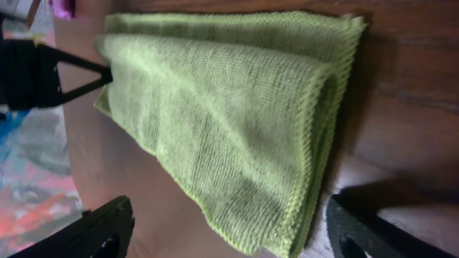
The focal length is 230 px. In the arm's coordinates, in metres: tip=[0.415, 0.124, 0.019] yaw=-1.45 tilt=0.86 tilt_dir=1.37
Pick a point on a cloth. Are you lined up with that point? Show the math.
Cloth: pixel (222, 96)
Going straight down, the gripper lands at: (264, 195)
Gap right in the picture ≈ -0.025 m
Gap up in the picture ≈ 0.046 m
Picture right, in the arm's axes = (cos(yaw), sin(yaw)) = (cos(-1.45), sin(-1.45)) = (0.121, -0.993)
Picture up, in the arm's axes = (-sin(yaw), cos(yaw)) = (0.993, 0.121)
Move = gap right × picture right + gap up × picture up = -0.025 × (0.121, -0.993) + 0.046 × (0.993, 0.121) = (0.043, 0.030) m
Target = tip + move = (0.415, 0.124) + (0.043, 0.030) = (0.458, 0.154) m
Distance to move = √(0.043² + 0.030²) = 0.052 m
Lined up (within 0.02 m)? 0.052 ≥ 0.02, so no
